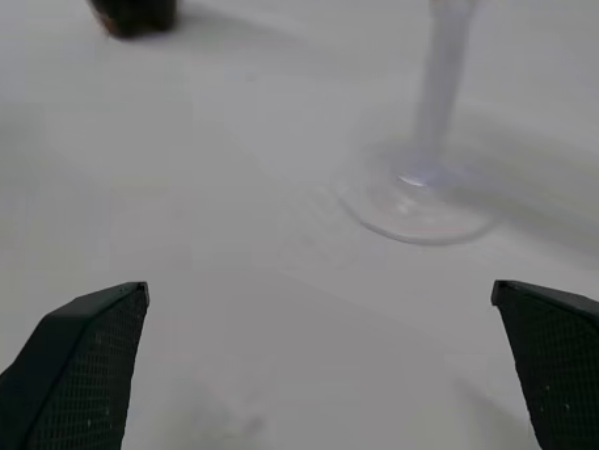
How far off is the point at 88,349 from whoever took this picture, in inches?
2.7 in
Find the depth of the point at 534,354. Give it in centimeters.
9.1 cm
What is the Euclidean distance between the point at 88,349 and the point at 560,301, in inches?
2.9 in
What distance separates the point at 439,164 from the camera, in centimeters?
24.1 cm
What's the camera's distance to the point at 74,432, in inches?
2.5 in
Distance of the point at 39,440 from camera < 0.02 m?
no
